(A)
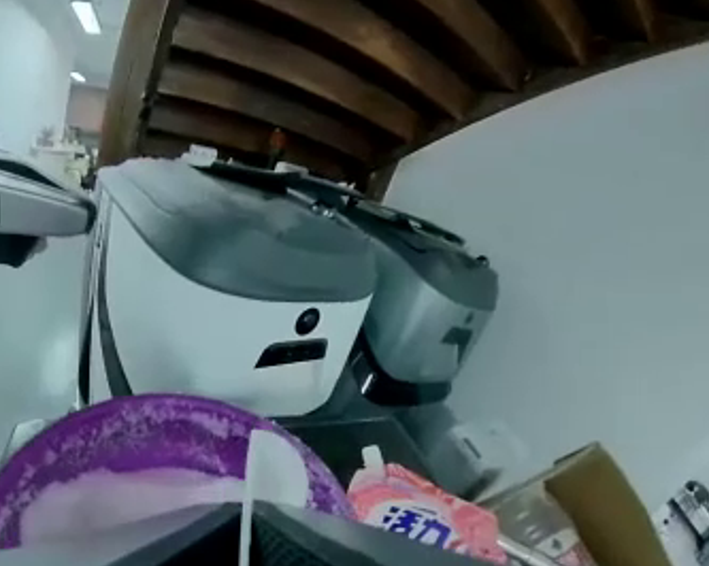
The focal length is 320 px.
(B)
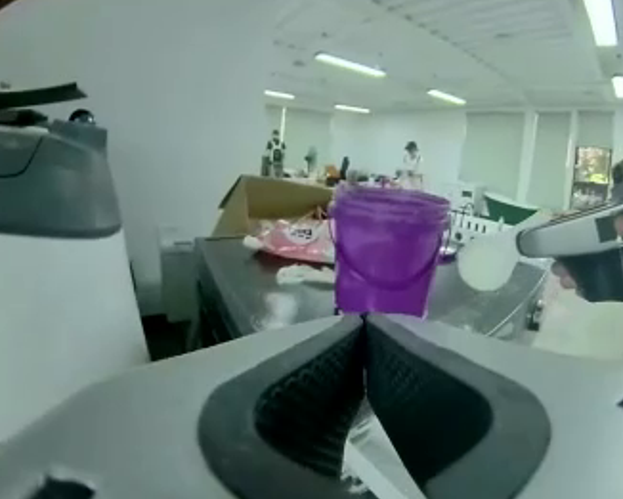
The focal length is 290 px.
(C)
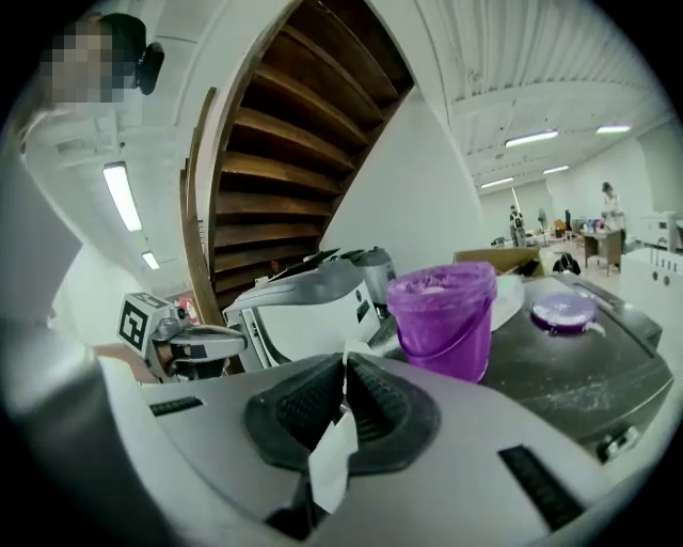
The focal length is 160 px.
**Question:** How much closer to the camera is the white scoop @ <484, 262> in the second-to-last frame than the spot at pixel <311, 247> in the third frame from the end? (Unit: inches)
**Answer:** 10.1

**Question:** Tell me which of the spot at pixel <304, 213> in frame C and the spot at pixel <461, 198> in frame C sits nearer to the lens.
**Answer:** spot at pixel <461, 198> in frame C

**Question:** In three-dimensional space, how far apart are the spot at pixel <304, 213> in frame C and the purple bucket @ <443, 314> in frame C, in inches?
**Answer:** 59.4

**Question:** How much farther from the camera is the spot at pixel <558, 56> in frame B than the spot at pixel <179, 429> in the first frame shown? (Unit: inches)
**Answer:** 78.8

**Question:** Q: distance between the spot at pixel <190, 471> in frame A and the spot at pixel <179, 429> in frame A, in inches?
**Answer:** 1.2

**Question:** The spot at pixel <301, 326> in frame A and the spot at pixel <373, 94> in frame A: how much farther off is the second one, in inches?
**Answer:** 34.9

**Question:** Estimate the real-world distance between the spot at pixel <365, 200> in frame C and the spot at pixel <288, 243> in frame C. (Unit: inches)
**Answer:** 38.0

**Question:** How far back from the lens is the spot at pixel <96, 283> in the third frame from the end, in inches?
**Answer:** 19.6

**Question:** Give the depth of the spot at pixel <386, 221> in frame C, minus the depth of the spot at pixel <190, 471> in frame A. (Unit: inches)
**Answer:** 51.6

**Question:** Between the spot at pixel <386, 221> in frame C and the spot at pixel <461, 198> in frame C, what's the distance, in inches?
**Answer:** 27.4

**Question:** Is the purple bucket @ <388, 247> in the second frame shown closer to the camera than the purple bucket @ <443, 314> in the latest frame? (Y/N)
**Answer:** N.

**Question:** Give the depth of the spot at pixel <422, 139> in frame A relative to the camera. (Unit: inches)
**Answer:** 63.3

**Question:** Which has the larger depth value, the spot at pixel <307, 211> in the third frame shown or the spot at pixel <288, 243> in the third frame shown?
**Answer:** spot at pixel <288, 243> in the third frame shown

